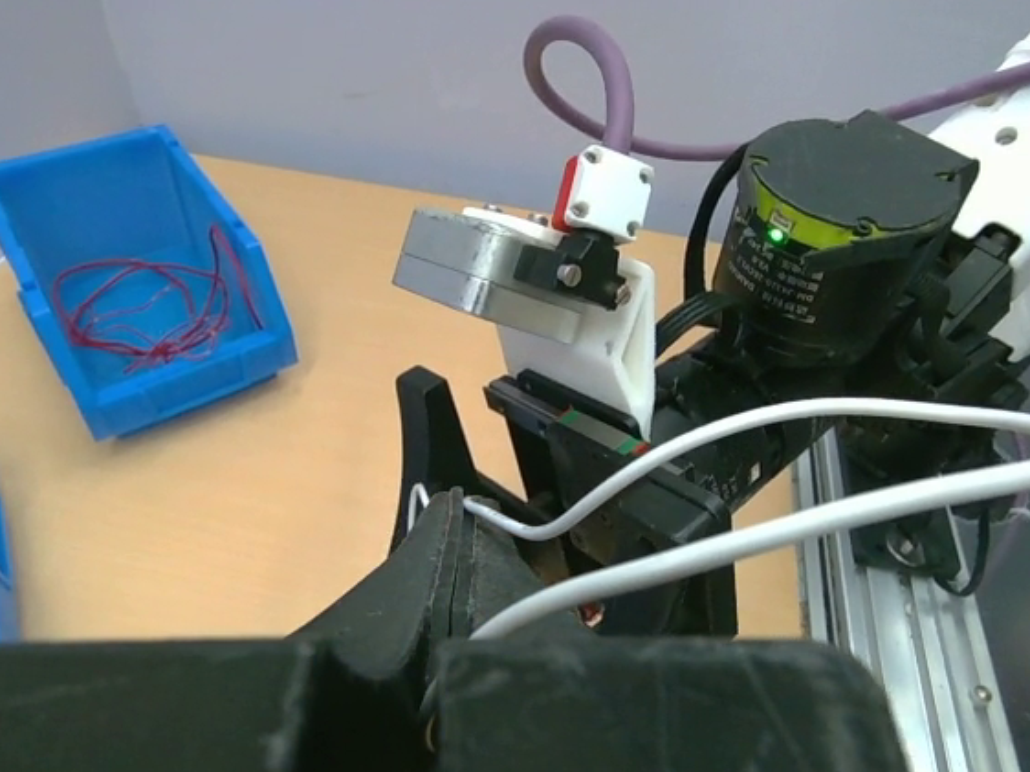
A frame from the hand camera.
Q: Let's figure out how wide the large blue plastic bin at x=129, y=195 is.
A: Probably around 0.151 metres.
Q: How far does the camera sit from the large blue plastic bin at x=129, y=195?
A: 0.614 metres or so.
